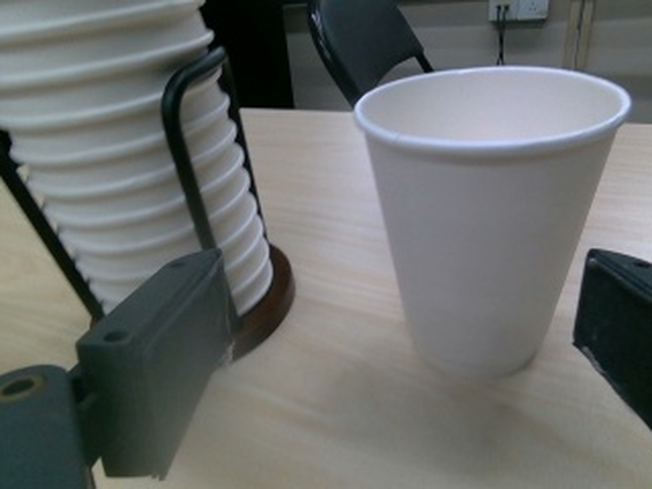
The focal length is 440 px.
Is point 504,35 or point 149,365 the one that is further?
point 504,35

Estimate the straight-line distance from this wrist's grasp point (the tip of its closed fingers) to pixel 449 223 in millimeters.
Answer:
35

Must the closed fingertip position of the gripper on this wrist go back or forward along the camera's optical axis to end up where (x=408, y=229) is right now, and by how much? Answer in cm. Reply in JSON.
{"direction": "forward", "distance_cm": 3.7}

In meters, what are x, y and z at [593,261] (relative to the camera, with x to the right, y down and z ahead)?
(0.057, 0.004, 0.090)

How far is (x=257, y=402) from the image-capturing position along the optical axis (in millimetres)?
193

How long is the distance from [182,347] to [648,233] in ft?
0.892

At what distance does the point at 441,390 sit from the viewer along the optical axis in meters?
0.181

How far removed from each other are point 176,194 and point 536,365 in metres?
0.164

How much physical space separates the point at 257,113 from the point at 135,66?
432 millimetres

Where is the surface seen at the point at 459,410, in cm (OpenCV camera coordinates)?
(5.3, 6.6, 17.1)

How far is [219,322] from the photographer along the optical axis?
90 mm

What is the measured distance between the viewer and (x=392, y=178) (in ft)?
0.458

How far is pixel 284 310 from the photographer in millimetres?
232

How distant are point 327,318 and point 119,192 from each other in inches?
4.45

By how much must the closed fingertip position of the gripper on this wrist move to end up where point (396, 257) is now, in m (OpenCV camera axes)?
(0.009, -0.001, 0.058)

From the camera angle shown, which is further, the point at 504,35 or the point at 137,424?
the point at 504,35

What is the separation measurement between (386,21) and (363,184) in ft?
2.328

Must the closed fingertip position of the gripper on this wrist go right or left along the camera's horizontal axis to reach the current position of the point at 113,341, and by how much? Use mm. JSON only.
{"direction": "left", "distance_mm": 49}

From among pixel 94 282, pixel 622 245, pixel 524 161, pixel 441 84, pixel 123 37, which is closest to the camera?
pixel 524 161

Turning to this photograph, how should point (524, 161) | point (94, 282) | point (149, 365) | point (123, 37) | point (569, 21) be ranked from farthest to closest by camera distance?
point (569, 21) > point (94, 282) > point (123, 37) > point (524, 161) > point (149, 365)

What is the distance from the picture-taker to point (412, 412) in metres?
0.174

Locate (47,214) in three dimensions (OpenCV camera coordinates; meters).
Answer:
(-0.114, -0.012, 0.191)

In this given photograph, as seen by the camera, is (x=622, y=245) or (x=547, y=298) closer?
(x=547, y=298)

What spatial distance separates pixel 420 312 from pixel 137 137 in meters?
0.125

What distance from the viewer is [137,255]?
0.185 metres

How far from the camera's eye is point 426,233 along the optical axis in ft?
0.472

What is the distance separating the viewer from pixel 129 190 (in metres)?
0.170
